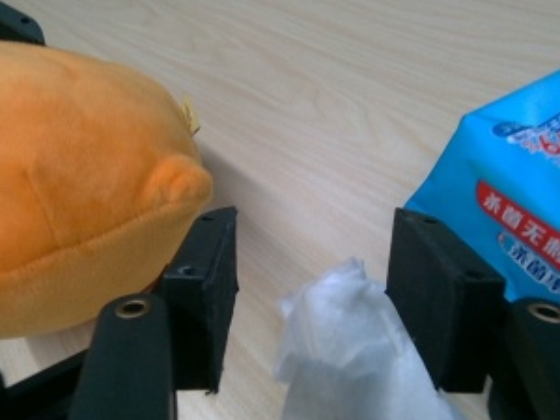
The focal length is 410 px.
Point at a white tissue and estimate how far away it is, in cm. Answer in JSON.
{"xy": [350, 366], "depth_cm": 12.1}
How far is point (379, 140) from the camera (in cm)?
22.8
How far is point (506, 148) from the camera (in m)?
0.133
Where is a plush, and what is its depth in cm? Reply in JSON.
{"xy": [36, 221], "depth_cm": 12.7}
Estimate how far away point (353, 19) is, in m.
0.314
